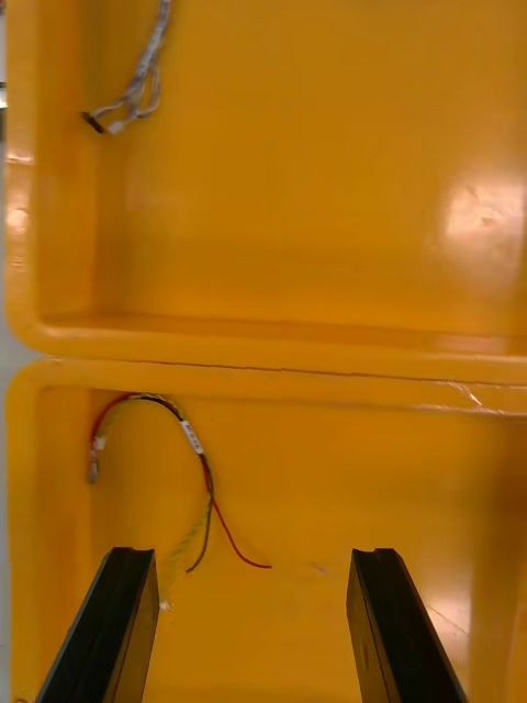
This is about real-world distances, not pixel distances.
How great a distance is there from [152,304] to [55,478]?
0.117 meters

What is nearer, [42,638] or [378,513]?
[42,638]

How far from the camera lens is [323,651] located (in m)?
0.306

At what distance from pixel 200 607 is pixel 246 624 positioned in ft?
0.114

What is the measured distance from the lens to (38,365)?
0.713 feet

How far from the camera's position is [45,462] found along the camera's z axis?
232 millimetres

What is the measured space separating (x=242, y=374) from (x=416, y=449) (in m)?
0.144

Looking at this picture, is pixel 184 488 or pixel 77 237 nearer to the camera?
pixel 77 237

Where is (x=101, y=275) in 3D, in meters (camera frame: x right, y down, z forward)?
(-0.097, -0.048, 0.276)

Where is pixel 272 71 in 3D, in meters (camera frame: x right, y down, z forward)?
(0.011, -0.168, 0.258)

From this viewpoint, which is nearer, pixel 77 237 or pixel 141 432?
pixel 77 237

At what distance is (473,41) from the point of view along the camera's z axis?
255 mm

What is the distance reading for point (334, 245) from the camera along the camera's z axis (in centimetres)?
27.1

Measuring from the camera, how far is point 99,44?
25.8cm

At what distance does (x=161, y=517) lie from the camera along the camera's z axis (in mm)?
294

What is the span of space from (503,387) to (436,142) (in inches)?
6.05

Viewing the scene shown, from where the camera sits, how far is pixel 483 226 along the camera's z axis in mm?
269

